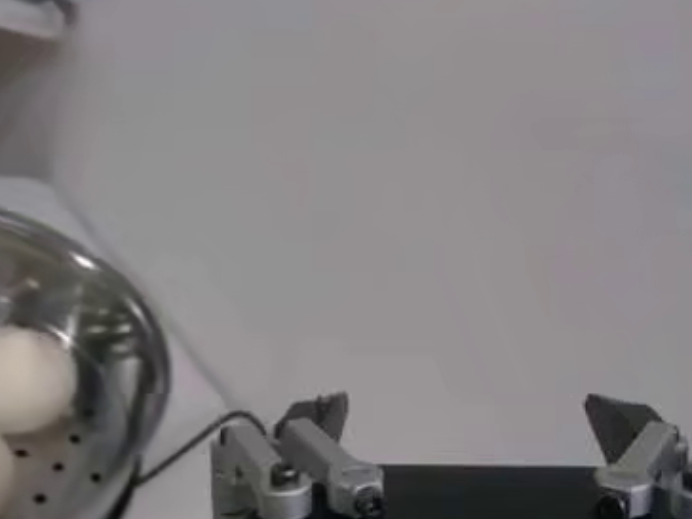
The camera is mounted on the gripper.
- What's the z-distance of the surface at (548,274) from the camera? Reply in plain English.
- It's roughly 49.6cm from the lens.
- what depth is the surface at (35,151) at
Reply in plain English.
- 108.8cm.
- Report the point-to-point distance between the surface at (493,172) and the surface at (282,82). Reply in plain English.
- About 28.5cm apart.
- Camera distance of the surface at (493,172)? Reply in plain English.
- Looks like 52.8cm.
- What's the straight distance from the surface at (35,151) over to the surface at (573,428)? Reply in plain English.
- Just about 95.8cm.
